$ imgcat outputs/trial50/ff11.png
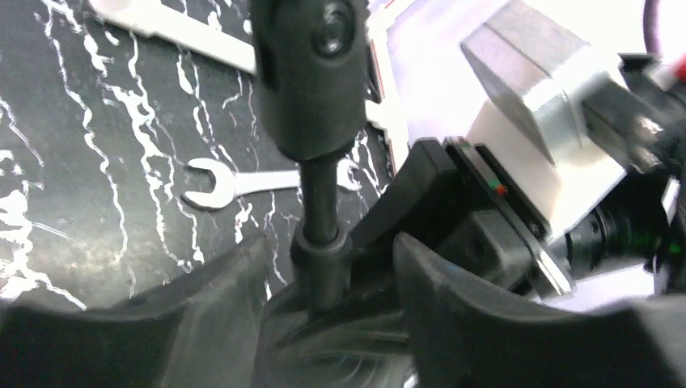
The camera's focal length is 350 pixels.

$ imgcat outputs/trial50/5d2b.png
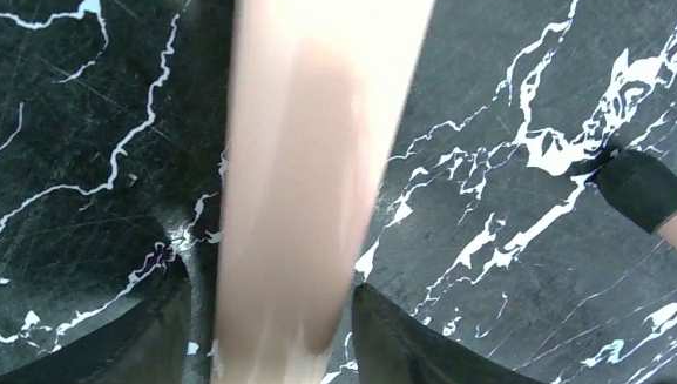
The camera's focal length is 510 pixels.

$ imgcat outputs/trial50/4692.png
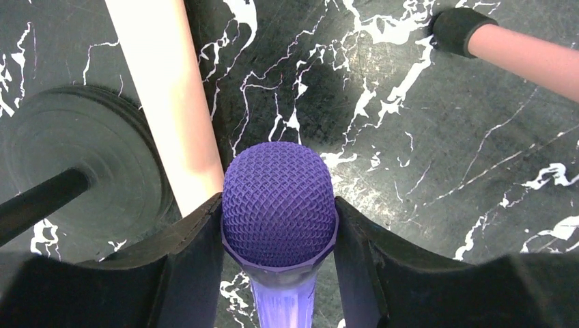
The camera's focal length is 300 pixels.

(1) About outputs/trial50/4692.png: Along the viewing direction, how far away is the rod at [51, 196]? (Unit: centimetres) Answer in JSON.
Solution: {"result_cm": 15.9}
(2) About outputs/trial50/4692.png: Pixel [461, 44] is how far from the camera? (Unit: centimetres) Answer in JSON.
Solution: {"result_cm": 13.4}
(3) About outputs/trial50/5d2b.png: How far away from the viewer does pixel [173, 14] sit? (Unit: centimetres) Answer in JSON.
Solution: {"result_cm": 11.1}
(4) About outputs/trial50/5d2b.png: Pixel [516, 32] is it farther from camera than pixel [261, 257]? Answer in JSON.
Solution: {"result": true}
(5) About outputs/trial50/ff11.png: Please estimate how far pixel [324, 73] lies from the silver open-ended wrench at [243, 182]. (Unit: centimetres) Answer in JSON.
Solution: {"result_cm": 27.9}
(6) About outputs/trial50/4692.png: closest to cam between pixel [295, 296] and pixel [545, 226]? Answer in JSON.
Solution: {"result": "pixel [295, 296]"}
